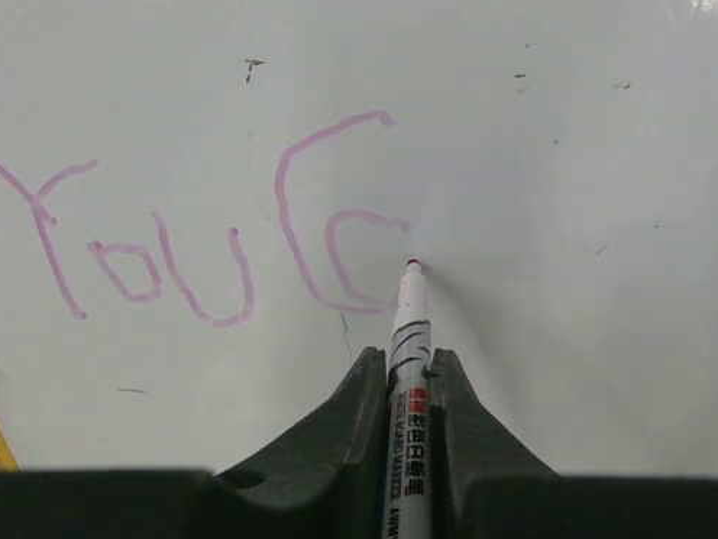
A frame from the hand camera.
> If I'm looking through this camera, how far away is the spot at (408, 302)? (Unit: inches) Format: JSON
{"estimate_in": 6.5}
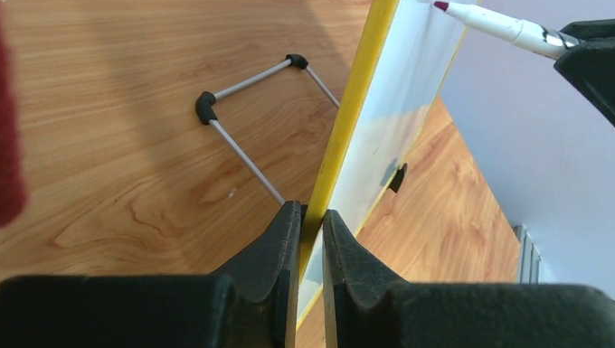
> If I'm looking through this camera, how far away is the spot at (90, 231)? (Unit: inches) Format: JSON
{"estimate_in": 7.6}
